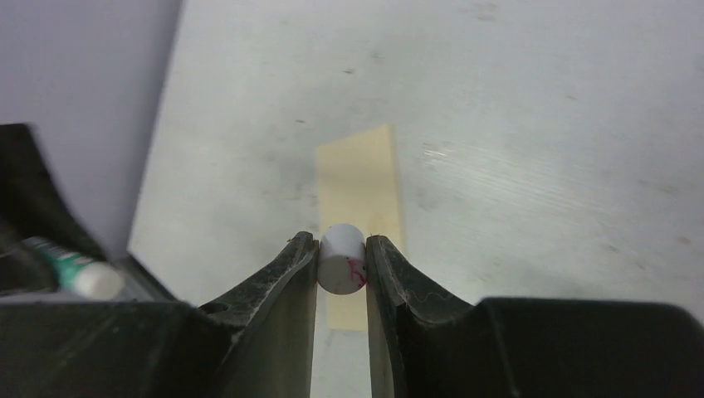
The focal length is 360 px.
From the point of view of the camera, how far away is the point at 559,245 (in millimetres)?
291

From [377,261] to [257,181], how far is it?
432 mm

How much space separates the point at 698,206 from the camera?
9.62 inches

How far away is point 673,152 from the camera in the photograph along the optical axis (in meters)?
0.25

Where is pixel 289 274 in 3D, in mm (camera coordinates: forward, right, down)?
(96, -16, 20)

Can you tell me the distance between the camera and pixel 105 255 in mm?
222

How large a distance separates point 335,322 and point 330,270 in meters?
0.31

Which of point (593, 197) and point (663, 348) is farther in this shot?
point (593, 197)

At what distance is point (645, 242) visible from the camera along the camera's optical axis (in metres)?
0.26

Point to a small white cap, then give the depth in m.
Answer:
(342,259), 0.131 m

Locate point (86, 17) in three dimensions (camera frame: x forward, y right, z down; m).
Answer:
(0.607, -0.448, -0.308)

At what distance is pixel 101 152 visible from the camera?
68.4 centimetres

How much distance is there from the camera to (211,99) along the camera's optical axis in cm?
60.4

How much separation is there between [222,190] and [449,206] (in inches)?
14.44

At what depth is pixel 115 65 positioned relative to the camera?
659mm

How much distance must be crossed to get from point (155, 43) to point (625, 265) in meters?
0.81

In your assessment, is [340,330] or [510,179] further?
[340,330]
